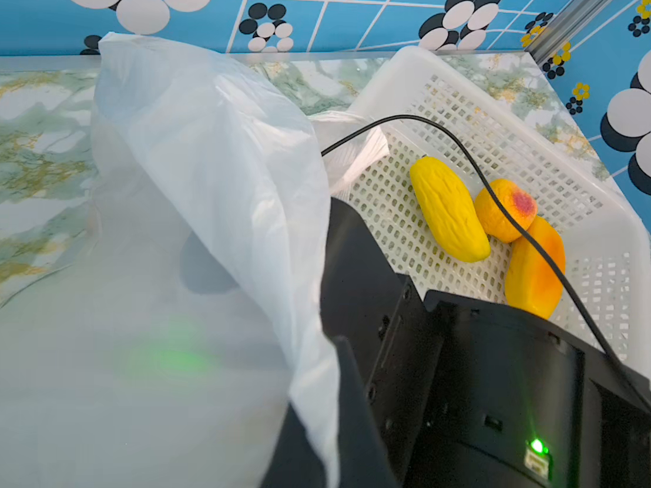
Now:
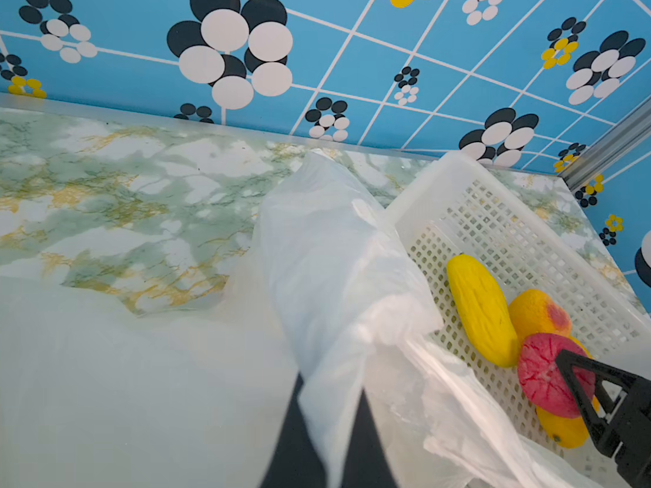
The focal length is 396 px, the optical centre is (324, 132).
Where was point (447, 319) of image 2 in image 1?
[413, 224]
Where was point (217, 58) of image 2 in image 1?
out of view
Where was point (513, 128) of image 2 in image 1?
[476, 6]
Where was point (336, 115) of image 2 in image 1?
[276, 22]
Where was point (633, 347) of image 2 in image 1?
[595, 219]
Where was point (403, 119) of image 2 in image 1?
[354, 15]
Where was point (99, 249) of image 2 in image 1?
[8, 227]
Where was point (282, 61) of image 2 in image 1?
out of view
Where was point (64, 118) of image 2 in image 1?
out of view
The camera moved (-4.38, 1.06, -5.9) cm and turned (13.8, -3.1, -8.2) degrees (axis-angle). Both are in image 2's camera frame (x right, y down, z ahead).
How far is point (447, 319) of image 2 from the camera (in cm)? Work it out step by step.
In image 1: (413, 224)
Lens distortion: small, but non-square pixels can throw off triangulation
Depth: about 48.5 cm
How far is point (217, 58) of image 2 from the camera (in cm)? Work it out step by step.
In image 1: out of view, so can't triangulate
Depth: about 49.6 cm
